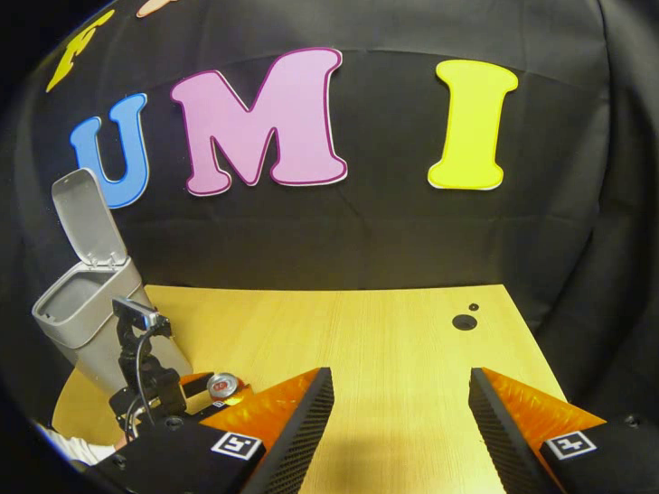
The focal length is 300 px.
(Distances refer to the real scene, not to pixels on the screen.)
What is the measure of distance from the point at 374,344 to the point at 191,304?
0.523m

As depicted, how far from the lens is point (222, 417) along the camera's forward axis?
0.091m

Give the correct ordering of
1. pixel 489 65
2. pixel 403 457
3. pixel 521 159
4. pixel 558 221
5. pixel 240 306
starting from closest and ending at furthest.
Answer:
pixel 403 457
pixel 489 65
pixel 521 159
pixel 558 221
pixel 240 306

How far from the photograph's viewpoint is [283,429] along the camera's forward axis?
0.085 meters

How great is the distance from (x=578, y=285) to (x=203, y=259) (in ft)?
3.318

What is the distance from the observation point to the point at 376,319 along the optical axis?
2.064 feet

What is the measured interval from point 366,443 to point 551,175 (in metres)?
0.704

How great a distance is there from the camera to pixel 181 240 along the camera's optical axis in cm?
70.1

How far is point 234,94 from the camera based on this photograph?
0.489 meters

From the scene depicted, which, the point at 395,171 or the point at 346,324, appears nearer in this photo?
the point at 395,171

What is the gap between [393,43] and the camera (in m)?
0.413

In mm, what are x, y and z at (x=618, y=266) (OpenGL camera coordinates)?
(666, -44, -430)

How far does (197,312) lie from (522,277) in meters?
0.876

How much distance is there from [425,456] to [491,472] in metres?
0.105

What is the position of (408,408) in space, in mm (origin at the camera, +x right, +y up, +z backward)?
(114, -298, -393)

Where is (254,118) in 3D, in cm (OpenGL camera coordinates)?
(-15.9, 28.3, -51.4)

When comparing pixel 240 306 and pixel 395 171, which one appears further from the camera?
pixel 240 306

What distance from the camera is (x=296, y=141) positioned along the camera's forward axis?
0.534 m

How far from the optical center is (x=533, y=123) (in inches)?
17.52

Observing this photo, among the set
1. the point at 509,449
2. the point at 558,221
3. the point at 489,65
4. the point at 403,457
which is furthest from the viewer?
the point at 558,221

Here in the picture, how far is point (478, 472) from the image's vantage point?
0.813 feet

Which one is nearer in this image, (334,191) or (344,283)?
(334,191)

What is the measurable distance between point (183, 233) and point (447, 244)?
0.651 m
